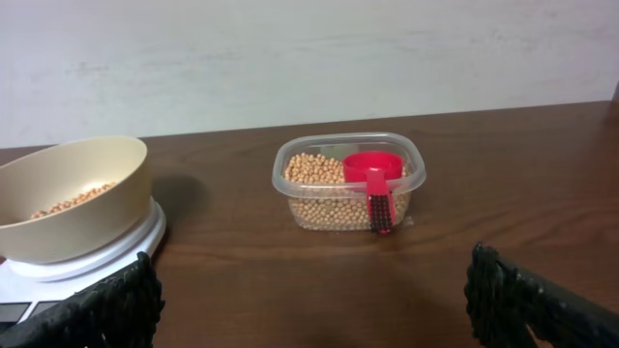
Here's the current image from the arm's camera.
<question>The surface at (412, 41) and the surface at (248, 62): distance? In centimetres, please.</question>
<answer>28.8 cm.</answer>
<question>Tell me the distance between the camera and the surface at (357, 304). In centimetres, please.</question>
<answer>27.1 cm.</answer>
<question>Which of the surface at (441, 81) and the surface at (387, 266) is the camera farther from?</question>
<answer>The surface at (441, 81).</answer>
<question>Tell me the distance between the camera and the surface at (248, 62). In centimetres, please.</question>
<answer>55.5 cm.</answer>
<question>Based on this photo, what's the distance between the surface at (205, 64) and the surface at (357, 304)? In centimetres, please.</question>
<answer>47.5 cm.</answer>
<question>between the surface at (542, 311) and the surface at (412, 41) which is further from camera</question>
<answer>The surface at (412, 41).</answer>
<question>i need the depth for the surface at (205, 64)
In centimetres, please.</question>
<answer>55.6 cm.</answer>
